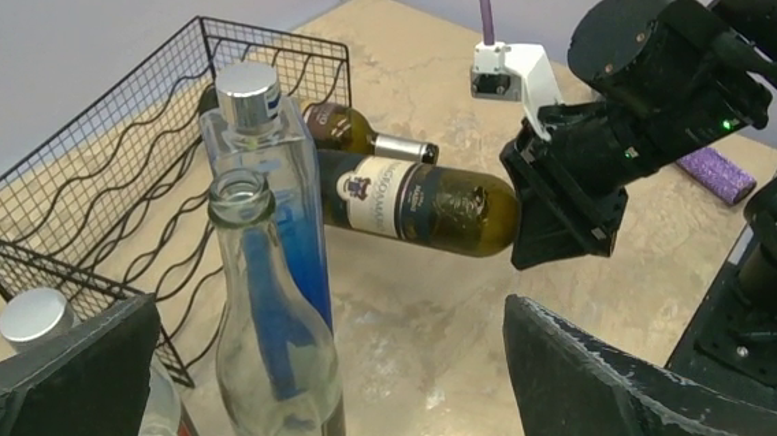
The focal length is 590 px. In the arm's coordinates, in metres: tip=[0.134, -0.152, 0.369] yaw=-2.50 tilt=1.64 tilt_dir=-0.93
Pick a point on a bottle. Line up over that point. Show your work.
Bottle: at (439, 208)
Where the gripper would land: below the picture
Gap right in the picture ≈ 0.068 m
Gap up in the picture ≈ 0.259 m
Picture right, in the arm's axes = (cos(yaw), sin(yaw)) = (cos(-2.50), sin(-2.50)) = (-0.801, -0.598)
Picture up, in the arm's axes = (-sin(yaw), cos(yaw)) = (0.598, -0.801)
Move = gap right × picture right + gap up × picture up = 0.068 × (-0.801, -0.598) + 0.259 × (0.598, -0.801) = (0.100, -0.248) m
Target = tip + move = (0.134, -0.152) + (0.100, -0.248) = (0.234, -0.400) m
Length of the move = √(0.100² + (-0.248)²) = 0.267 m
Lined up before moving (within 0.02 m)? 0.267 ≥ 0.02, so no
